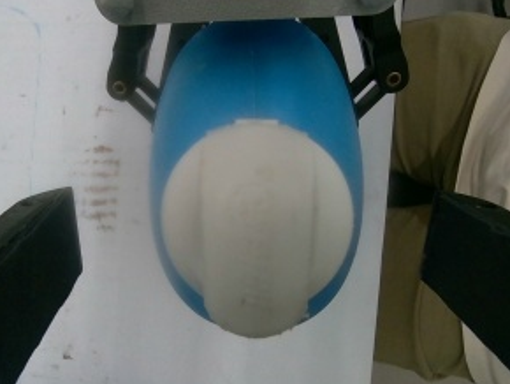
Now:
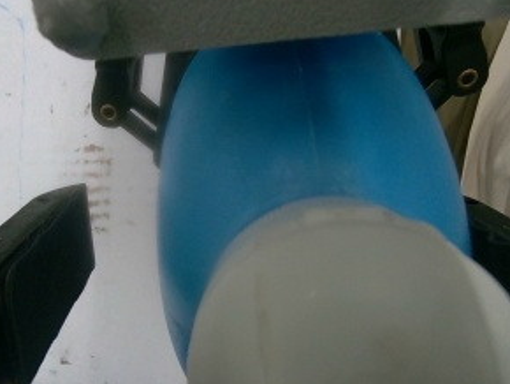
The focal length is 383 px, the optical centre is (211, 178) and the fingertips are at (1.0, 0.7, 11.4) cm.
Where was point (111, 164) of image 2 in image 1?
[119, 164]
